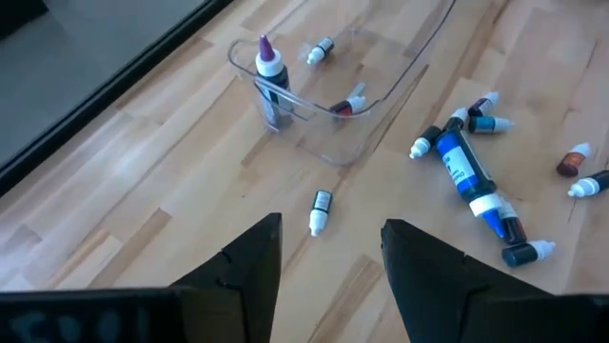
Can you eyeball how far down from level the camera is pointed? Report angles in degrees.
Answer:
60
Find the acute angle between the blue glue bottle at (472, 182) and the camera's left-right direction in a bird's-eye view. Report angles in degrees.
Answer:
75
